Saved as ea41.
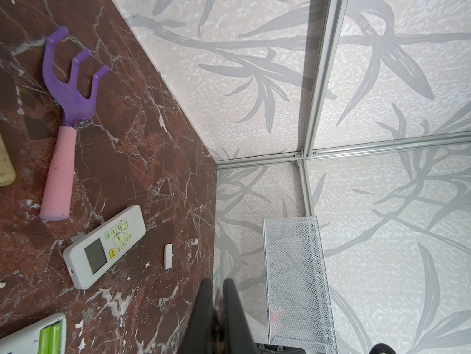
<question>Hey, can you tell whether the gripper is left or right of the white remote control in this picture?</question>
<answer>right</answer>
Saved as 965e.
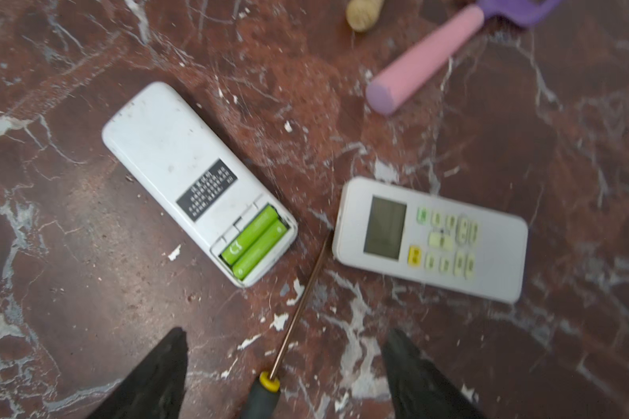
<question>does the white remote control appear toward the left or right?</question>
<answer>left</answer>
